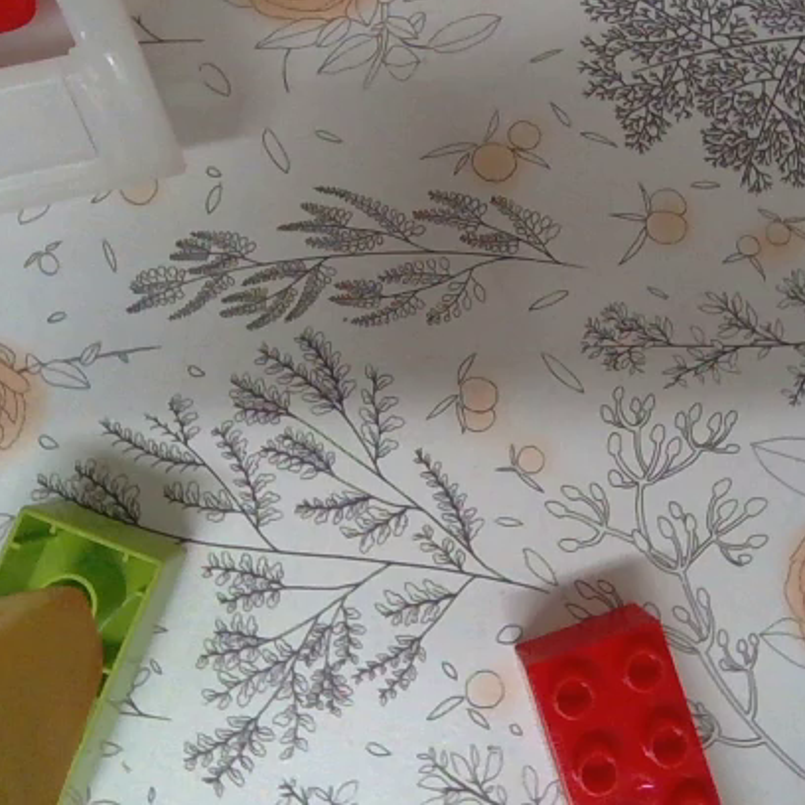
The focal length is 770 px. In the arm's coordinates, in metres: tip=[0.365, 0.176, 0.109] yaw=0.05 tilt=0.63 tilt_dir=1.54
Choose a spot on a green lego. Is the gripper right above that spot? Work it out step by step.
Green lego: pixel (64, 543)
Where the gripper would land: (453, 552)
Offset right in the image ≈ -0.087 m
Offset up in the image ≈ 0.004 m
Image right, in the arm's axes = (cos(yaw), sin(yaw)) = (cos(0.05), sin(0.05)) = (0.999, 0.050)
Image up, in the arm's axes = (-sin(yaw), cos(yaw)) = (-0.050, 0.999)
Move = offset right × image right + offset up × image up = -0.087 × (0.999, 0.050) + 0.004 × (-0.050, 0.999) = (-0.087, 0.000) m
Goal = tip + move = (0.365, 0.176) + (-0.087, 0.000) = (0.278, 0.176) m
Length of the move = √((-0.087)² + 0.000²) = 0.087 m
Lined up (within 0.02 m)? 0.087 ≥ 0.02, so no
